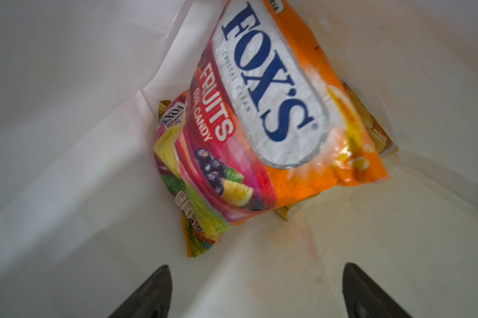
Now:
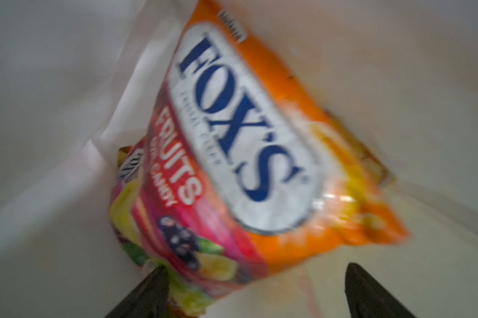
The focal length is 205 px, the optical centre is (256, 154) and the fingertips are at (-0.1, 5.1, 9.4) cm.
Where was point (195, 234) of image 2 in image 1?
[224, 164]
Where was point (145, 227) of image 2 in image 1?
[185, 157]
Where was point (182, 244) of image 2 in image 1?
[213, 171]
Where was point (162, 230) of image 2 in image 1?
[198, 159]
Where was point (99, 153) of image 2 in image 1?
[146, 102]
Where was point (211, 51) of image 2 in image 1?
[252, 18]
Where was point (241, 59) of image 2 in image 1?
[276, 27]
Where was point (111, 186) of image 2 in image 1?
[155, 130]
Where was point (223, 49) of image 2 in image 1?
[262, 17]
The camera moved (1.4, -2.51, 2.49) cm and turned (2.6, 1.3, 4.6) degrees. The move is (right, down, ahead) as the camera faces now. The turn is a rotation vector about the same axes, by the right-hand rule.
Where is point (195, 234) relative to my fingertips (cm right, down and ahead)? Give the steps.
In image 1: (224, 164)
Lens distortion: small, but non-square pixels can throw off triangulation
Depth by eye ≈ 8.7 cm
Right of the camera ≈ -2.6 cm
Down from the camera ≈ 3.1 cm
From the fingertips = (right, down, depth) - fingertips = (-2.6, 3.1, 8.7) - (-0.1, 5.1, 9.4) = (-2.5, -2.0, -0.7) cm
Between the fingers? no
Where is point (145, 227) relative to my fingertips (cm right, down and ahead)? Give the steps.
In image 1: (185, 157)
Lens distortion: small, but non-square pixels can throw off triangulation
Depth by eye ≈ 9.8 cm
Right of the camera ≈ -5.2 cm
Down from the camera ≈ 3.2 cm
From the fingertips = (right, down, depth) - fingertips = (-5.2, 3.2, 9.8) - (-0.1, 5.1, 9.4) = (-5.1, -1.9, 0.4) cm
Between the fingers? no
